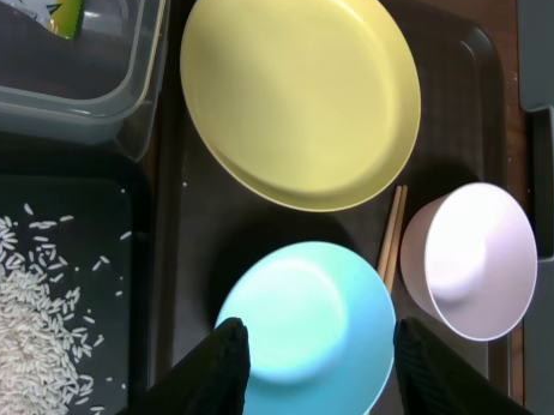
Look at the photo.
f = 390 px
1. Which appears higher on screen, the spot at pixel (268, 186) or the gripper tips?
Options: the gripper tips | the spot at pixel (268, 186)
the spot at pixel (268, 186)
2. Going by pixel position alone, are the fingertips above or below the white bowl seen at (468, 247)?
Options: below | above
below
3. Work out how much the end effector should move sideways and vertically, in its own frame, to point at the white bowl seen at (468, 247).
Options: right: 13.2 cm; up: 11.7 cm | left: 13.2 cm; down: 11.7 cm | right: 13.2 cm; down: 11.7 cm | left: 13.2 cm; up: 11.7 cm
right: 13.2 cm; down: 11.7 cm
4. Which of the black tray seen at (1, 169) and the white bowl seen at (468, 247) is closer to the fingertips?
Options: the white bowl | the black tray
the black tray
